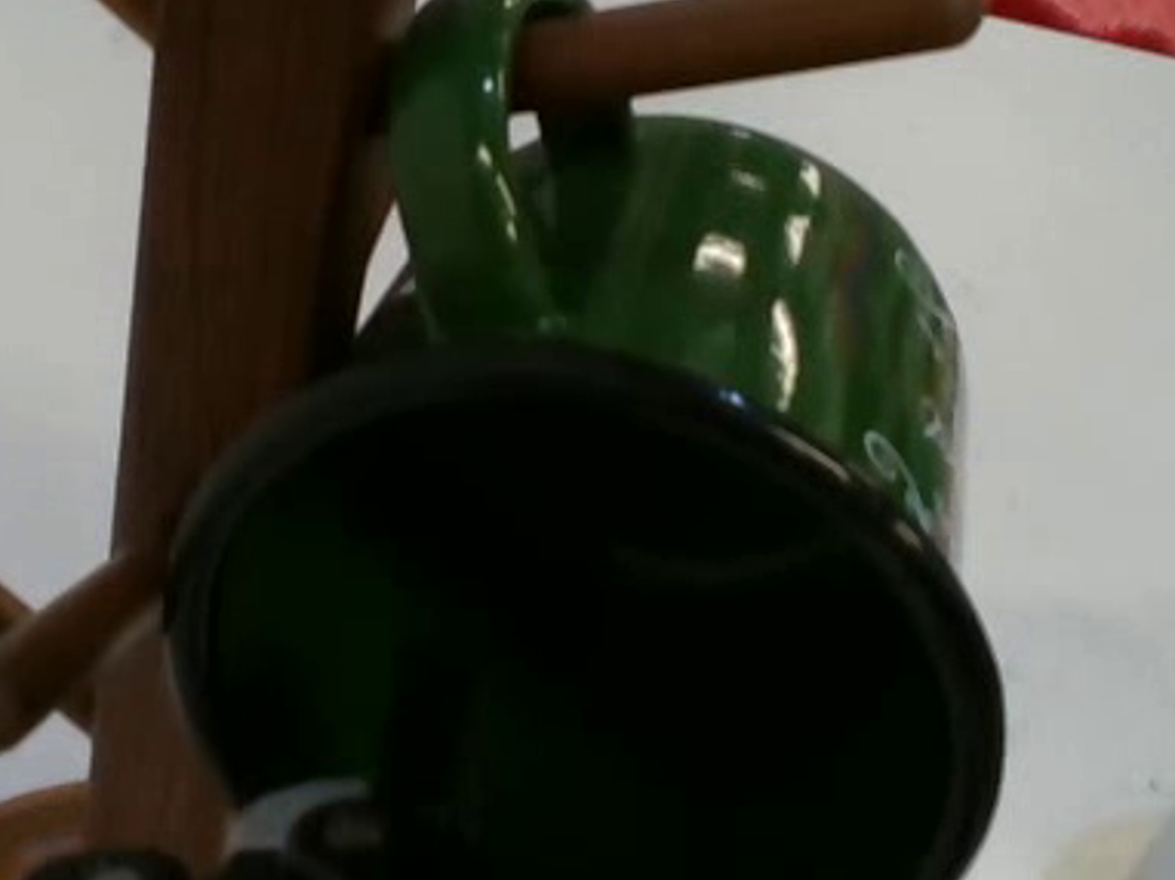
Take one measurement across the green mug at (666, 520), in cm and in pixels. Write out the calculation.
Physical span ≈ 7.0 cm
Edges: (343, 371), (994, 671)
Span in pixels = sqrt((994 - 343)^2 + (671 - 371)^2) = 717 px
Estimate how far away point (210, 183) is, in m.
0.203
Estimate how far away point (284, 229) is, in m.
0.203
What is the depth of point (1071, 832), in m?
0.488
